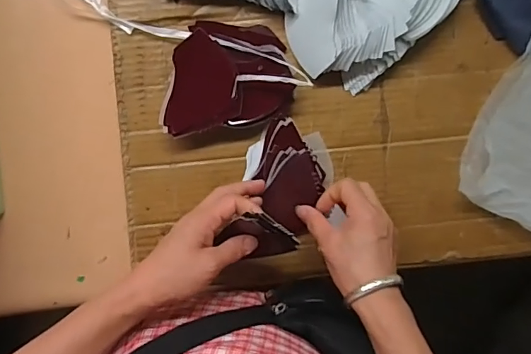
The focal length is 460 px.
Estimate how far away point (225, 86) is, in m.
0.457
